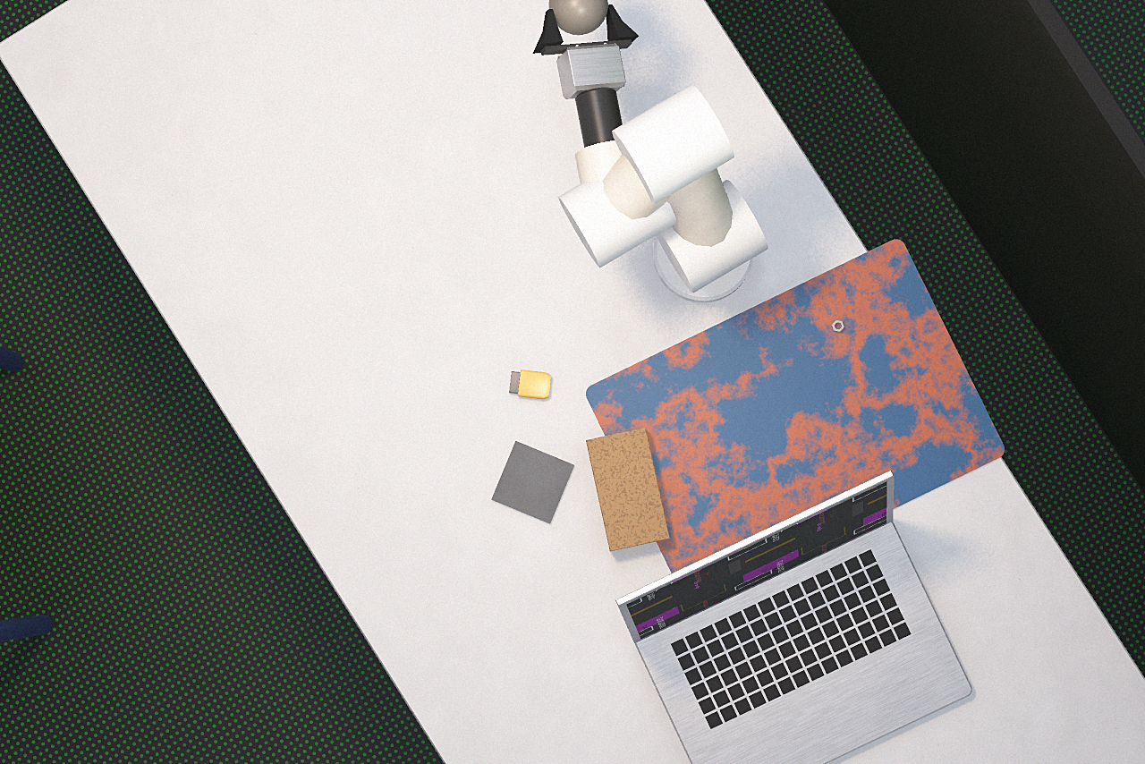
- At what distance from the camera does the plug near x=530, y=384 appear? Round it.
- 3.1 m
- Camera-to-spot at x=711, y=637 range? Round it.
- 3.1 m
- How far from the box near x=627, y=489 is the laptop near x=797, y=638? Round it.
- 0.3 m
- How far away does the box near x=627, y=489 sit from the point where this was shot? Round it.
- 3.1 m
